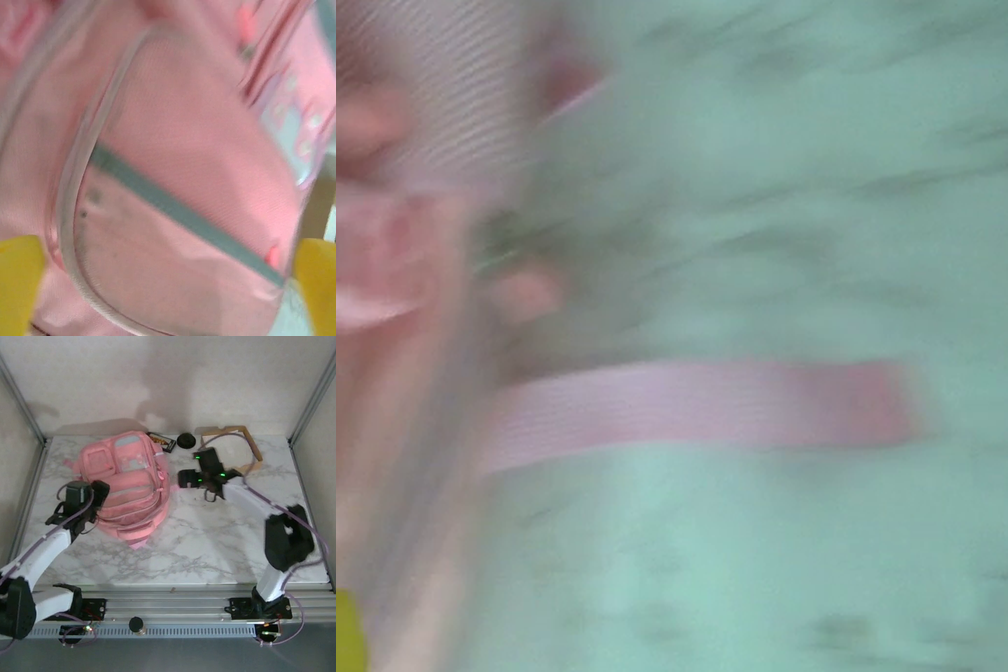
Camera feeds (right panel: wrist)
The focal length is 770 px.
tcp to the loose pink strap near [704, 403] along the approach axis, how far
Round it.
About 14 centimetres.
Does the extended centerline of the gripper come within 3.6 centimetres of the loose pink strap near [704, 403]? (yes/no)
No
